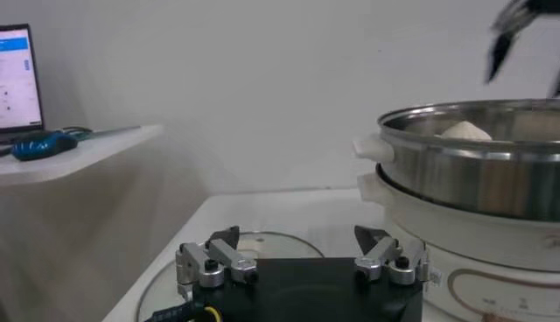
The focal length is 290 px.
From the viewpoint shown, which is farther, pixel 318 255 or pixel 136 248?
pixel 136 248

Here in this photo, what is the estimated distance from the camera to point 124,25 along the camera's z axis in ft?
2.219

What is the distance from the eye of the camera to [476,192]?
272 mm

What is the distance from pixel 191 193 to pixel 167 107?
238mm

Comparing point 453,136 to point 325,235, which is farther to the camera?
point 325,235

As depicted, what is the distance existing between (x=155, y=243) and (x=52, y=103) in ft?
1.527

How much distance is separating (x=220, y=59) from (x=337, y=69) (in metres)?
0.275

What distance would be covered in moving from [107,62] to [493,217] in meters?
0.826

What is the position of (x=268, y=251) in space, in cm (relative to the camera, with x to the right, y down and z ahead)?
(-2.5, 15.2, 49.7)

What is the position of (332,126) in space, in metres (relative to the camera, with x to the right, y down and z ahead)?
(0.121, -0.091, 0.704)

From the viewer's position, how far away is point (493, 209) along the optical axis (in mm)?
267

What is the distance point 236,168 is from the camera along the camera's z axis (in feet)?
2.487

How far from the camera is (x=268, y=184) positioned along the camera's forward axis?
763 millimetres

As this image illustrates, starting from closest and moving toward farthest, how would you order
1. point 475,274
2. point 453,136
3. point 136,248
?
1. point 475,274
2. point 453,136
3. point 136,248

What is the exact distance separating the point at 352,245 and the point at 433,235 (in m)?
0.200

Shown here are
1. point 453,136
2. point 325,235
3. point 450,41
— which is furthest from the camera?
point 450,41

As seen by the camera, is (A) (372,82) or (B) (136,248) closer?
(A) (372,82)

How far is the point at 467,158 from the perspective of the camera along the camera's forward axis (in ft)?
0.881

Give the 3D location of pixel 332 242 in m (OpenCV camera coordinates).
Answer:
(0.089, 0.142, 0.518)

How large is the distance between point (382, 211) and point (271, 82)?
38.6 centimetres

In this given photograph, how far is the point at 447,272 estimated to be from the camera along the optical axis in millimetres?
315

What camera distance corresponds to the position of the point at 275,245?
513mm

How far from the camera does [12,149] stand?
0.418 meters
